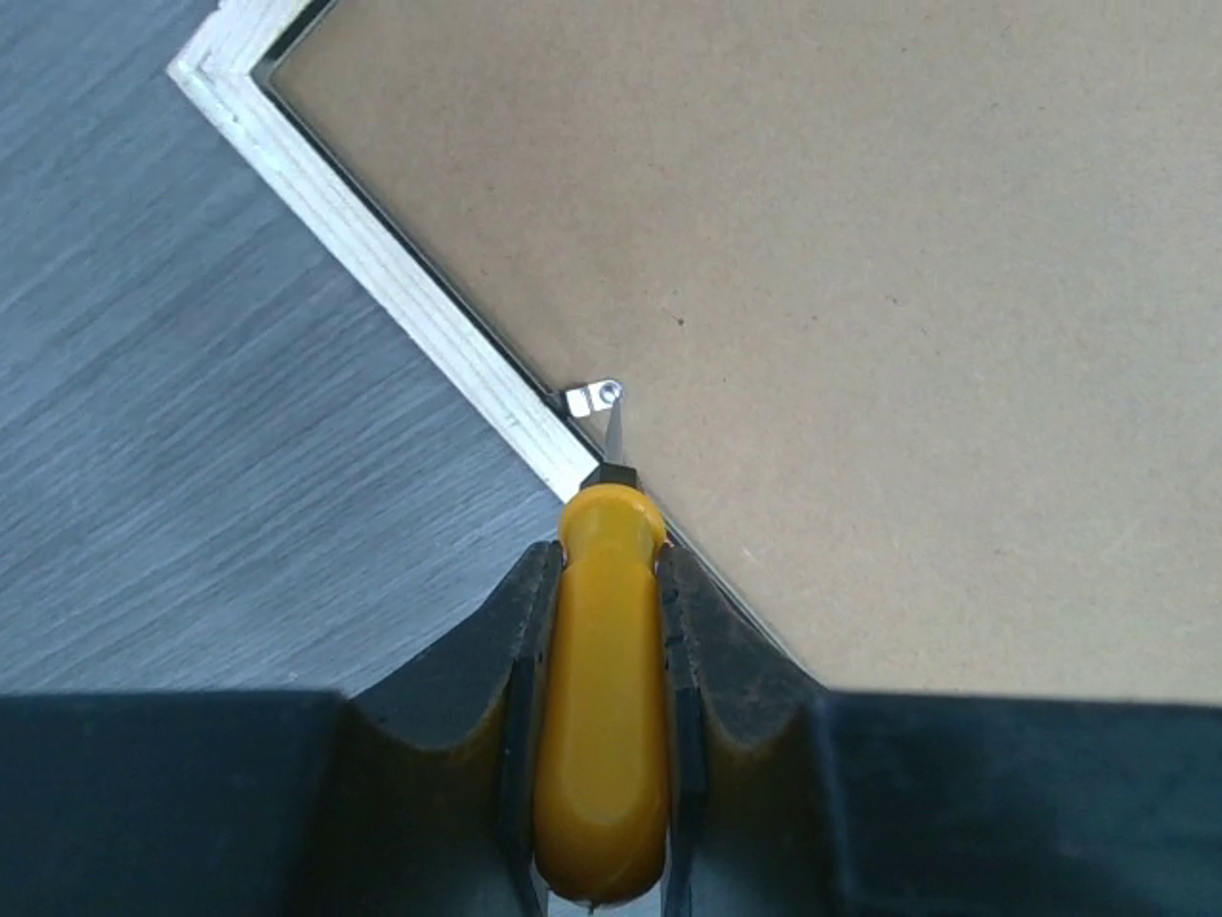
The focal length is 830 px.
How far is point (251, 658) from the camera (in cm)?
26.9
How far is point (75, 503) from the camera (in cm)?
25.3
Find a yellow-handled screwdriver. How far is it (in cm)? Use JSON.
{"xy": [610, 545], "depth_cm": 12.6}
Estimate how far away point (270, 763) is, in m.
0.033
